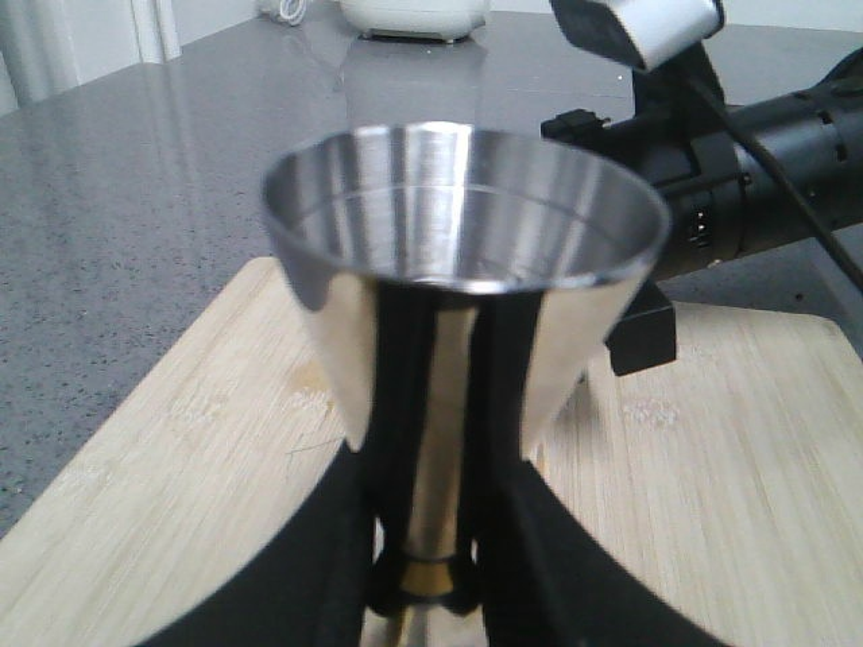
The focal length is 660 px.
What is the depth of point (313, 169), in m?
0.090
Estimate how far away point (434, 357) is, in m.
0.065
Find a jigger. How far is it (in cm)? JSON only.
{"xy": [463, 262], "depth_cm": 10.3}
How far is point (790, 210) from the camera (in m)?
0.235
